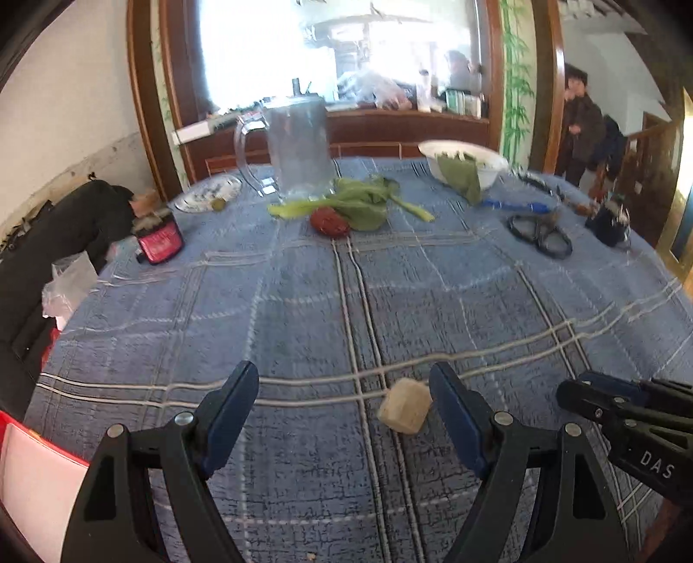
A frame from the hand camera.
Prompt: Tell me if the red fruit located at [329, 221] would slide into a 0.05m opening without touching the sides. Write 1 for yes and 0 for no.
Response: 1

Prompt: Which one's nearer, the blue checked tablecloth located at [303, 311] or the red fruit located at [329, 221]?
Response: the blue checked tablecloth

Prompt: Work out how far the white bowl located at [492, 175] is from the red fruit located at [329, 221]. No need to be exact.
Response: 27cm

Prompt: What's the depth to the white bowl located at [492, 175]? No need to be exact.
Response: 33cm

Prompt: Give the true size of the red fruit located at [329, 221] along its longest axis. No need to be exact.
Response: 4cm

